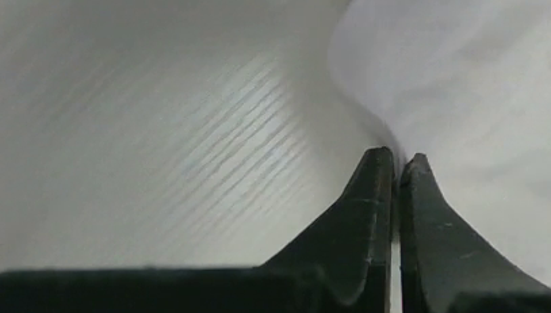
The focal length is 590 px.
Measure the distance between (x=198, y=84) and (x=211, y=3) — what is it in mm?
24

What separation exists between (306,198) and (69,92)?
80 millimetres

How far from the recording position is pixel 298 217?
20.7 cm

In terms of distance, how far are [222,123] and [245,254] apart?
50 mm

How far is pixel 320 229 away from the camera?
96 millimetres

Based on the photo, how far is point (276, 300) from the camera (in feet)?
0.117

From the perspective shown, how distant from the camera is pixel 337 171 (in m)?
0.201

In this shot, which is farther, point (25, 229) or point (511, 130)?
point (511, 130)

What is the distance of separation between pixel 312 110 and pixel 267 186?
0.030 m

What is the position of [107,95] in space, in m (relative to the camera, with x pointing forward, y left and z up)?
(0.174, 0.046, 0.017)

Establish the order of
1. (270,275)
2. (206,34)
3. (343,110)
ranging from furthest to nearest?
(343,110)
(206,34)
(270,275)

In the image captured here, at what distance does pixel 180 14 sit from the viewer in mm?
166

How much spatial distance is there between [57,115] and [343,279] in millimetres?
122

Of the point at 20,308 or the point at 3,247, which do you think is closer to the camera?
the point at 20,308

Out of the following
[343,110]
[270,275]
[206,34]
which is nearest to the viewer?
[270,275]

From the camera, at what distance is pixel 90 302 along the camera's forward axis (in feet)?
0.122

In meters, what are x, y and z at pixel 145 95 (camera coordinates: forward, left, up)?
(0.176, 0.036, 0.018)

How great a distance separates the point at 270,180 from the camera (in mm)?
197

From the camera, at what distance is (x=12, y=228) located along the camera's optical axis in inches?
7.38

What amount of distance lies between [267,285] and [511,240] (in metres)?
0.223

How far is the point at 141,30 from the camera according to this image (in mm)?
166

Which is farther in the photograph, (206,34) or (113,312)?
(206,34)

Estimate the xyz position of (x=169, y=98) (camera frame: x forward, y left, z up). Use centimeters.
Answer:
(17.7, 3.0, 1.7)
